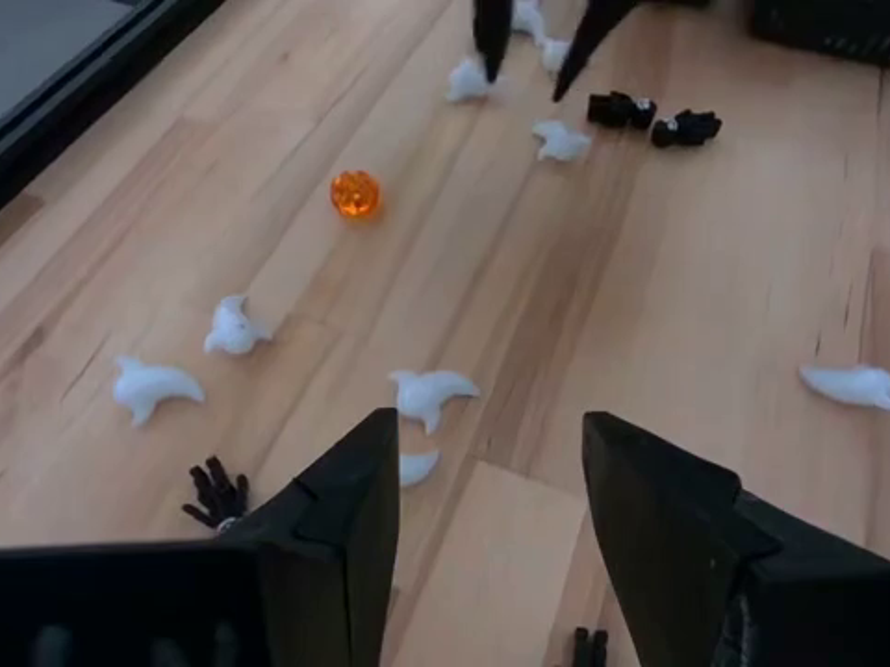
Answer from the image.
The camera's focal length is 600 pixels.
Straight-line range from the fingertips to the orange ball near (353, 186): 0.199 m.
The white ghost near (859, 386) lies to the gripper's right.
Ignoring sideways offset, the white ghost near (859, 386) is ahead of the fingertips along the tool axis by 0.114 m.
